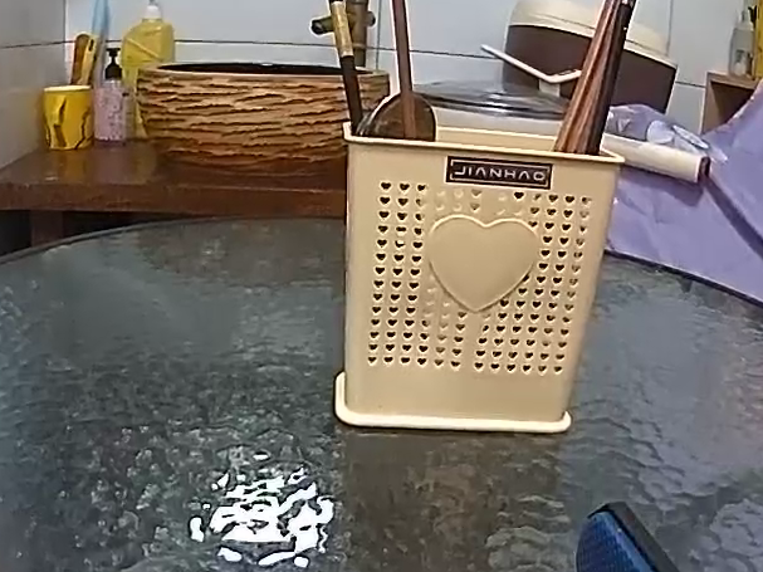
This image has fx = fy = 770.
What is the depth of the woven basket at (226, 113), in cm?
105.1
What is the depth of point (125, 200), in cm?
101.7
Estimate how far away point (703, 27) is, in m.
1.330
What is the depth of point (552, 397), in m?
0.404
